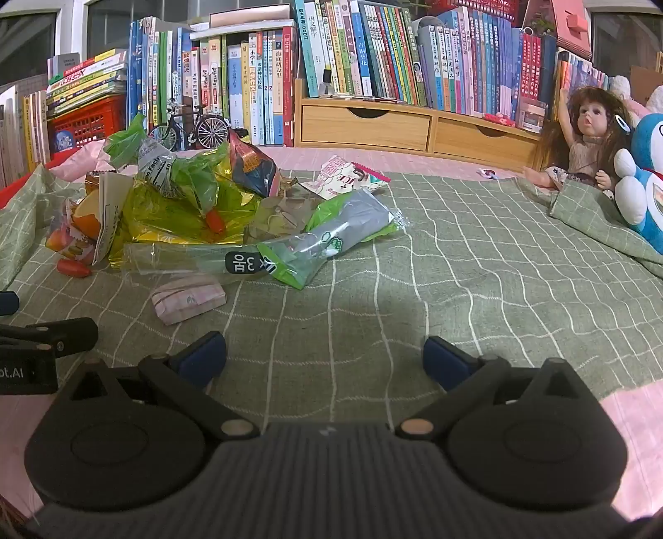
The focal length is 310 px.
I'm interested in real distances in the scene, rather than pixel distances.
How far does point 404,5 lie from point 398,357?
0.651m

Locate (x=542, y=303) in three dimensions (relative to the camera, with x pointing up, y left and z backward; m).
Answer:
(-0.028, -0.153, -0.181)

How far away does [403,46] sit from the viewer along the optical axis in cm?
47.2

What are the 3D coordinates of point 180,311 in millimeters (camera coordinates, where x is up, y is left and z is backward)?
(-26, 83, -158)

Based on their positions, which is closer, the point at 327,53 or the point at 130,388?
the point at 130,388

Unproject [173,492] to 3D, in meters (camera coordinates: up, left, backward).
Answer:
(-0.036, 0.025, -0.035)

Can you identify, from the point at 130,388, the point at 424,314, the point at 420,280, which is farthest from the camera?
the point at 420,280

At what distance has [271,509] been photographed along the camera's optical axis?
3.4cm

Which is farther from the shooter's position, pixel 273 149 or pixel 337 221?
pixel 273 149

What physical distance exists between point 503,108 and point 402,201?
0.414 metres

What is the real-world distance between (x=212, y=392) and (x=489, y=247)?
0.237 meters

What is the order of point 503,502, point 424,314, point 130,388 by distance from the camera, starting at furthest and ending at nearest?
point 424,314, point 130,388, point 503,502

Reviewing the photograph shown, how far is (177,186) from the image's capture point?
207 millimetres

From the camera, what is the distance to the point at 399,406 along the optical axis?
12.3 cm

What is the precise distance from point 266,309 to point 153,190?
0.134 m

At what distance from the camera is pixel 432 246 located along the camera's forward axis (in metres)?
0.234

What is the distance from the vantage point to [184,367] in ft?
0.293

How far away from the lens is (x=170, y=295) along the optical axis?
160mm

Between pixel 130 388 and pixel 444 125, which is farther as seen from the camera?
pixel 444 125

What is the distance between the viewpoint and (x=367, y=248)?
229mm

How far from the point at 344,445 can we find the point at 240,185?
21.1 centimetres

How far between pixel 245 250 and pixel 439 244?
15.4 centimetres

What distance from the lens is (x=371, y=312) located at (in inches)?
6.79
